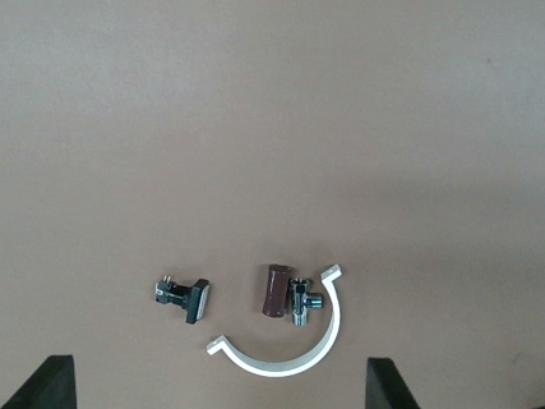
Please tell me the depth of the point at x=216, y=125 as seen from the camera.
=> 59.8cm
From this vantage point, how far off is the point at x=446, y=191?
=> 61.8cm
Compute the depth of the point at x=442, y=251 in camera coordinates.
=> 63.3cm
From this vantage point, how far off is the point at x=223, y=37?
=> 57.9cm
